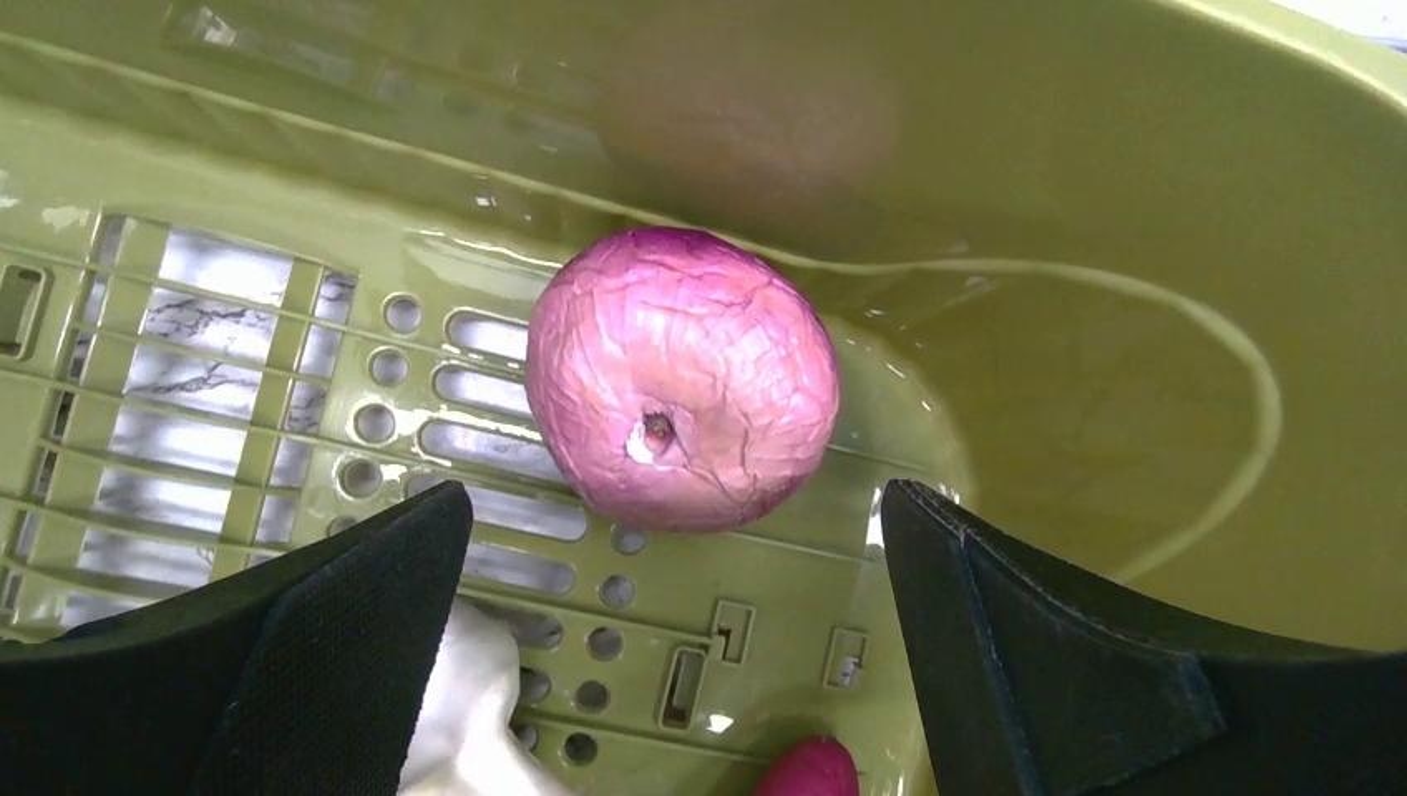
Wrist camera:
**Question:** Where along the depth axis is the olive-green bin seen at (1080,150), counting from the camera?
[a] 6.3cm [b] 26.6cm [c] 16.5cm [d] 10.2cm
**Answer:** d

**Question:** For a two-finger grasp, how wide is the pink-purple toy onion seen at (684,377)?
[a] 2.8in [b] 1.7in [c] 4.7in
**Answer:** a

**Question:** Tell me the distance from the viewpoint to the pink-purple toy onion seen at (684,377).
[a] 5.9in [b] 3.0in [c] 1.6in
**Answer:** a

